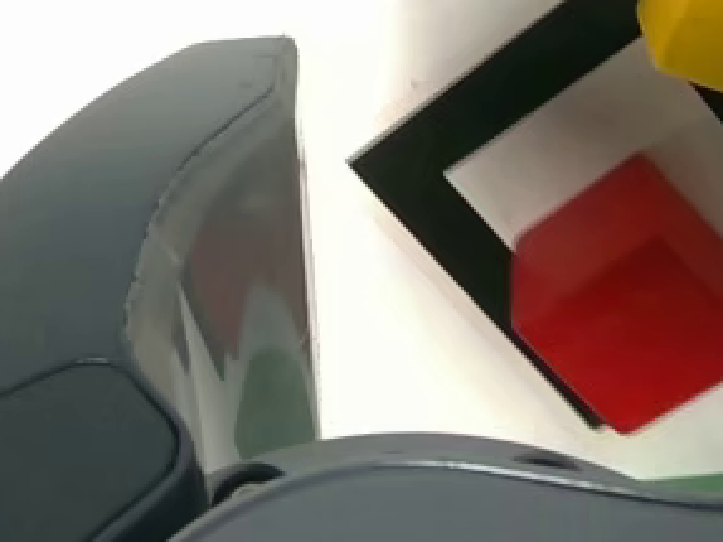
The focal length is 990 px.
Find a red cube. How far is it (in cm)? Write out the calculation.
Location: (631, 301)
Opposite edges: (565, 207), (698, 394)
Span in pixels = sqrt((698 - 565)**2 + (394 - 207)**2) = 229 px
Real span ~ 5.2 cm
Depth = focal length * real span / span in pixels = 990 * 5.2 / 229 = 22.5 cm
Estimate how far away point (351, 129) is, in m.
0.26
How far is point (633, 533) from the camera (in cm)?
5.6
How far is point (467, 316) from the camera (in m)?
0.27
